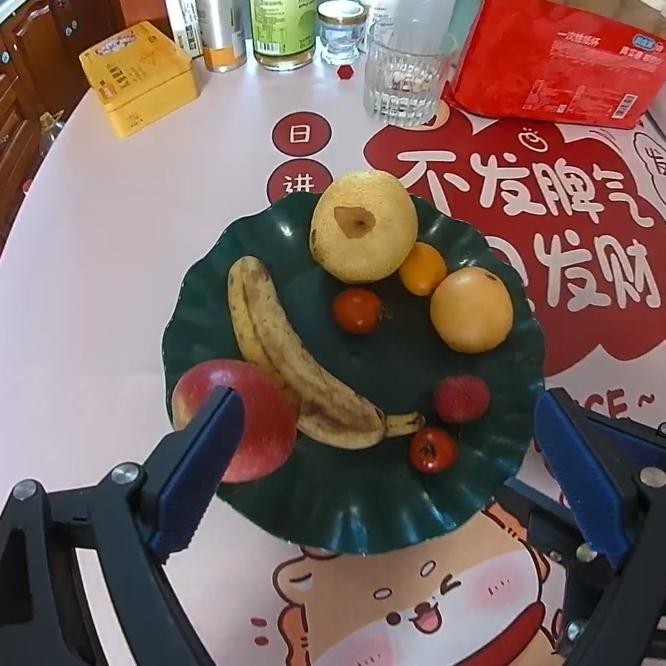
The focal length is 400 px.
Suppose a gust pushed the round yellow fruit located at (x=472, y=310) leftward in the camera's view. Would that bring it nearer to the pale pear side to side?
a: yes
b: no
a
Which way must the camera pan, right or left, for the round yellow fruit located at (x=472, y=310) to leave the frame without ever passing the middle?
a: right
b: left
b
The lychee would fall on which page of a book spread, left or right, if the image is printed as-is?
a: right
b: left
a
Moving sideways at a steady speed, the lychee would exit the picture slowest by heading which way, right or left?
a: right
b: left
b
